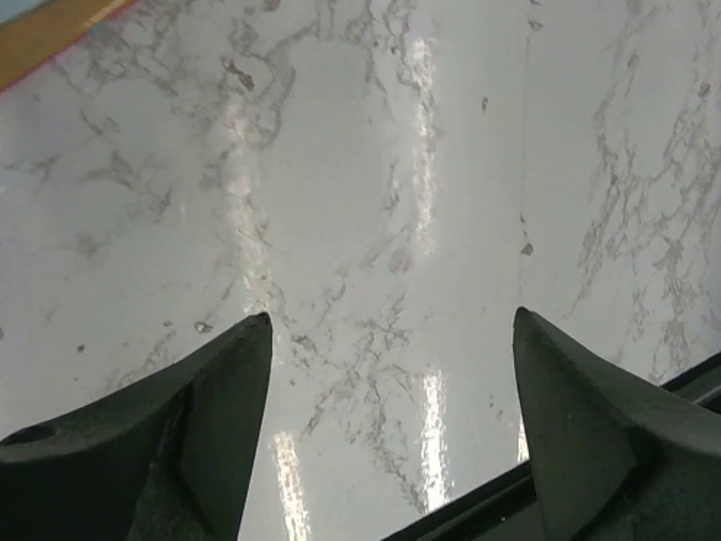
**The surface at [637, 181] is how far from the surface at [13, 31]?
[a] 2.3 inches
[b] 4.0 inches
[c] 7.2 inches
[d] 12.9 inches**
[d] 12.9 inches

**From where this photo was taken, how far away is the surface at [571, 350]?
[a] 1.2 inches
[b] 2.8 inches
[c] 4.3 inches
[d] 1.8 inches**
[c] 4.3 inches

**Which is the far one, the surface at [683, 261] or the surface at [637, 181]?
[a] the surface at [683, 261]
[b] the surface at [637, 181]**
[a] the surface at [683, 261]

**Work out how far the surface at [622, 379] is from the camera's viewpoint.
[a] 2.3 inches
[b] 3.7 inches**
[b] 3.7 inches

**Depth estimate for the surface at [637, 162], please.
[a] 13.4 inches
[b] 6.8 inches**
[a] 13.4 inches

